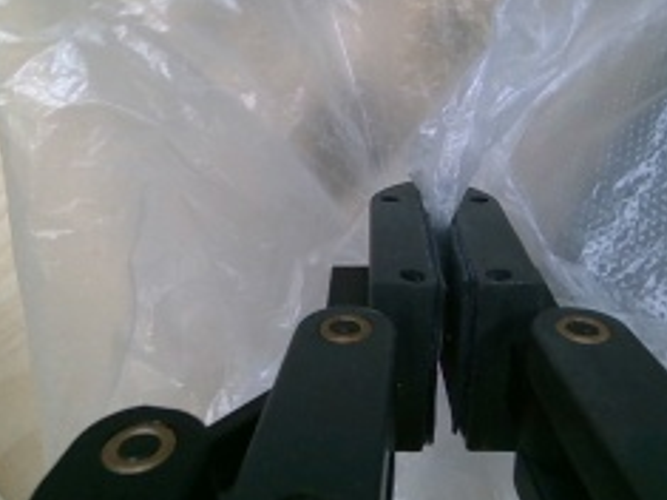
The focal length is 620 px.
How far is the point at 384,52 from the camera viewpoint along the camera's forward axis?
0.180 meters

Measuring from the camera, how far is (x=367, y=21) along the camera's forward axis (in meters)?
0.183

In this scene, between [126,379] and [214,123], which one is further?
[214,123]

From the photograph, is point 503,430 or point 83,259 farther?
point 83,259

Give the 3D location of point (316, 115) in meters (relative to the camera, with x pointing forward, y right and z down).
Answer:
(0.181, -0.005, -0.039)

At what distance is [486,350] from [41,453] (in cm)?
12.3

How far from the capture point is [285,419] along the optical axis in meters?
0.062

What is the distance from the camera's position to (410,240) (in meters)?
0.097

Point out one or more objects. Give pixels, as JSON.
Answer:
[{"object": "bag film", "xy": [211, 109]}]

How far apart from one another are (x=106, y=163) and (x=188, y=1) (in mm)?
57

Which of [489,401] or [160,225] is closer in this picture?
[489,401]

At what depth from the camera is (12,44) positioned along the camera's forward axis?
0.190 metres

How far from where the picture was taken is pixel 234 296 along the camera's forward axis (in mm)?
169

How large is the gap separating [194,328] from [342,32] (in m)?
0.096

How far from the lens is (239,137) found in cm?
18.1

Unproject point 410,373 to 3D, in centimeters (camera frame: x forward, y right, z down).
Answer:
(8.6, 1.1, 1.7)

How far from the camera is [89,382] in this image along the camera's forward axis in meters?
0.160

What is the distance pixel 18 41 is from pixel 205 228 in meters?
0.083
